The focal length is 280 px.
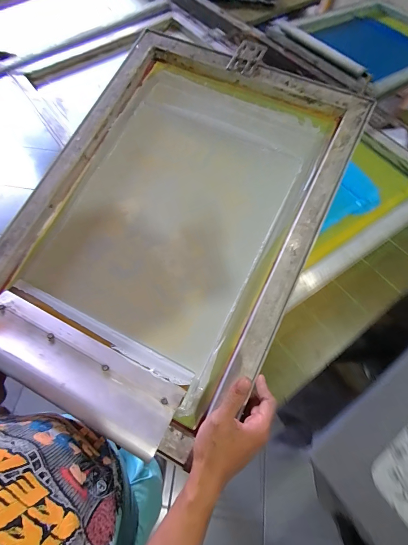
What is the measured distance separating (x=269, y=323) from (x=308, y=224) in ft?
0.564

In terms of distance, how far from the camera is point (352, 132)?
1.642 ft

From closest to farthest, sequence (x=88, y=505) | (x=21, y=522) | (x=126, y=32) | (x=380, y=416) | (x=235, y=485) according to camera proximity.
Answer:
(x=21, y=522)
(x=88, y=505)
(x=380, y=416)
(x=126, y=32)
(x=235, y=485)

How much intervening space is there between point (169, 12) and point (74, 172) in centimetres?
98.9

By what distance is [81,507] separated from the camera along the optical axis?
262 mm

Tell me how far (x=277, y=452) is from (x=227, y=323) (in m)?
1.019

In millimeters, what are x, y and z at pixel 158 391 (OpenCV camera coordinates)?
(-66, 168, 376)

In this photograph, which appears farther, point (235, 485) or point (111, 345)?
point (235, 485)

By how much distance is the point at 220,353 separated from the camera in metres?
0.418

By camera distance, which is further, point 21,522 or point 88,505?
point 88,505

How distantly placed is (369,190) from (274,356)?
0.516 metres

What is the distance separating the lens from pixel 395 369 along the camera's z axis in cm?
57.4

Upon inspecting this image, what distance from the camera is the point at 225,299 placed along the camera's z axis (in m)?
0.444

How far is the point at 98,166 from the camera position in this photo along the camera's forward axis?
508mm

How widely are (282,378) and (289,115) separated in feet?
1.634

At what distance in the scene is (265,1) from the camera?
49.48 inches

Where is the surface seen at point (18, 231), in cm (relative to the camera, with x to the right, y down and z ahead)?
(-31.0, -6.6, 44.2)

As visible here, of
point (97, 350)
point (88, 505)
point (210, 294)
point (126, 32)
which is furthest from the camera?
point (126, 32)

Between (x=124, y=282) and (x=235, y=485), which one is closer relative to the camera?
(x=124, y=282)

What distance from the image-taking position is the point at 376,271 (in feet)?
2.229

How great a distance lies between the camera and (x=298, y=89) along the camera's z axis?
528mm

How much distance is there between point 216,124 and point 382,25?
4.129 ft

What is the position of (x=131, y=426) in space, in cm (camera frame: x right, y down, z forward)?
(-9.6, 20.1, 34.5)
